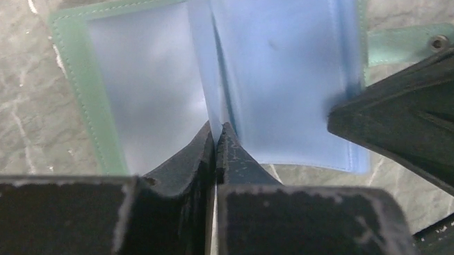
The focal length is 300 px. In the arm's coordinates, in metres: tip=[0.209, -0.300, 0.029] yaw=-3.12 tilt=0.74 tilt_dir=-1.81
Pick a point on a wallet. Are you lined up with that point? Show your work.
Wallet: at (272, 62)
Spot straight below the gripper: (211, 116)
Error right in the image: about 0.025 m
Error up in the image: about 0.031 m
Image right, in the arm's axes = (cos(yaw), sin(yaw)) = (cos(-3.12), sin(-3.12)) = (-1.000, -0.022)
Image up, in the arm's axes = (-sin(yaw), cos(yaw)) = (0.022, -1.000)
Move = error right * image right + error up * image up = 0.025 * (-1.000, -0.022) + 0.031 * (0.022, -1.000) = (-0.024, -0.032) m
Goal = tip + move = (0.209, -0.300) + (-0.024, -0.032) = (0.185, -0.332) m
Length of the move = sqrt((-0.024)^2 + (-0.032)^2) = 0.040 m
Lined up (within 0.02 m)? 0.040 >= 0.02, so no
